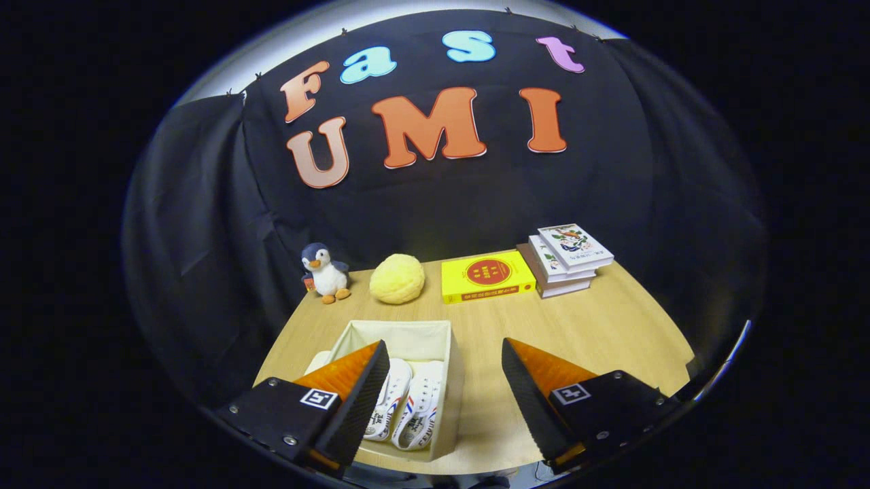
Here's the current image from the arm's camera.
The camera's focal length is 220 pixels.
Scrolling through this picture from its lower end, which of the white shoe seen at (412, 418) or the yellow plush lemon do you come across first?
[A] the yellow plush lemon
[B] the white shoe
B
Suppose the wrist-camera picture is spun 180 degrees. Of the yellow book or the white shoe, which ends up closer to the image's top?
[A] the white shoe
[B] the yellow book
A
